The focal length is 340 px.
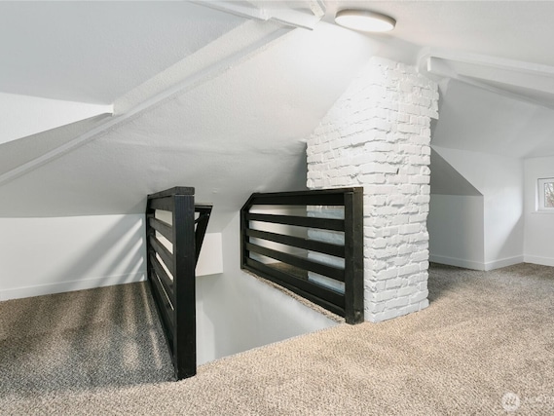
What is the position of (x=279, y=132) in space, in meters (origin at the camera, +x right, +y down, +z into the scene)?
(0.02, -0.60, 2.70)

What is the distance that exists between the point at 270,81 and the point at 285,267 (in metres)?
2.26

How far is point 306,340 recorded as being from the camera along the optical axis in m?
2.00

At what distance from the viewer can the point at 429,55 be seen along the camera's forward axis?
87.3 inches

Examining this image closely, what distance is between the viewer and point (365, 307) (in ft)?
7.52

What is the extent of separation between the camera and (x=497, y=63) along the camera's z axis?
6.88 feet

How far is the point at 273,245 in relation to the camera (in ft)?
13.5

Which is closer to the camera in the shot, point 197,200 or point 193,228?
point 193,228

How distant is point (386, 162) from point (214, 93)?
1.21m

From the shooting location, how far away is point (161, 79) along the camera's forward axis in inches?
74.2

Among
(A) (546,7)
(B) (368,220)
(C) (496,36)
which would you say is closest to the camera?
(A) (546,7)

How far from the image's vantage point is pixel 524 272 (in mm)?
3658

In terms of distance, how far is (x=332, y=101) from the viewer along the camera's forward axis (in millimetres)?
2513

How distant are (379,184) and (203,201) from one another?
6.40ft

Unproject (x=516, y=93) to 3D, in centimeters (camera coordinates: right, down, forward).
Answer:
(199, -96, 279)

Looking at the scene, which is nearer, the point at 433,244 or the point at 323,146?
the point at 323,146

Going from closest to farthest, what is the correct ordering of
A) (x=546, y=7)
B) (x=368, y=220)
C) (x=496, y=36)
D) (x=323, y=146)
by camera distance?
(x=546, y=7) → (x=496, y=36) → (x=368, y=220) → (x=323, y=146)

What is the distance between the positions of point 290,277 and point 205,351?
2134 mm

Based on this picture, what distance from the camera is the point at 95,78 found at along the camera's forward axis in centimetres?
175

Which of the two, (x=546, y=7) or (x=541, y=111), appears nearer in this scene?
(x=546, y=7)

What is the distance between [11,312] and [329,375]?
2555 mm

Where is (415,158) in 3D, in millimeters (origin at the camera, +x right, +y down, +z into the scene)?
(986, -354, 2401)

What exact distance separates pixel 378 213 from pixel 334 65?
3.30ft
